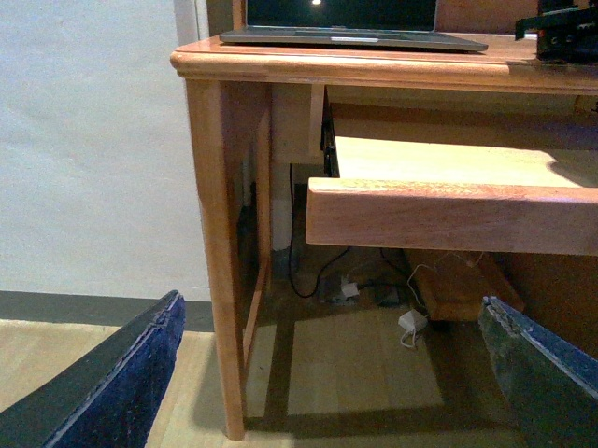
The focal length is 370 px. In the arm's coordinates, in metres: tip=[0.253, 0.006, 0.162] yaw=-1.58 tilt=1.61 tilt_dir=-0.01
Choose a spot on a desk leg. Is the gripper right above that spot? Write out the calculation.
Desk leg: pixel (227, 111)
Going straight down, the gripper lands at: (317, 447)
Offset right in the picture ≈ -0.090 m
Offset up in the picture ≈ 0.366 m
Picture right, in the arm's axes = (cos(yaw), sin(yaw)) = (cos(-1.58), sin(-1.58)) = (-0.009, -1.000)
Picture up, in the arm's axes = (-sin(yaw), cos(yaw)) = (1.000, -0.009)
Move = offset right × picture right + offset up × picture up = -0.090 × (-0.009, -1.000) + 0.366 × (1.000, -0.009) = (0.367, 0.087) m
New position = tip + move = (0.253, 0.006) + (0.367, 0.087) = (0.620, 0.093) m
Distance to move = √(0.367² + 0.087²) = 0.377 m
Lined up (within 0.02 m)? 0.377 ≥ 0.02, so no
